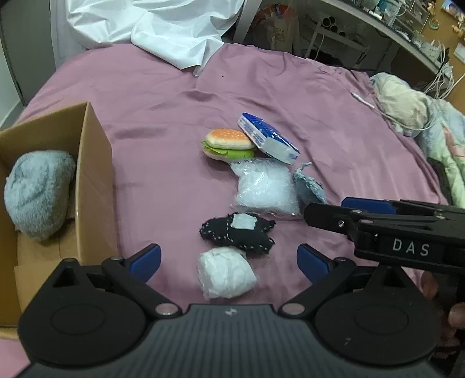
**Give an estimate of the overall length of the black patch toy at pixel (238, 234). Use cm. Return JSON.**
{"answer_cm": 6.5}

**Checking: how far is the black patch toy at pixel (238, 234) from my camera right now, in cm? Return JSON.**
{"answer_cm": 18.1}

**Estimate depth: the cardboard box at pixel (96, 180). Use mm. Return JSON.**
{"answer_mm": 155}

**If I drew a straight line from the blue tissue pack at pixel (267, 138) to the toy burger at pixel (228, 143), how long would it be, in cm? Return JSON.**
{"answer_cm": 4.1}

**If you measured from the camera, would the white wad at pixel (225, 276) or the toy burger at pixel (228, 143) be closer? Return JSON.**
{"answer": "white wad"}

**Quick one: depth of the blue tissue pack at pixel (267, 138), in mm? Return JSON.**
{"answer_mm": 209}

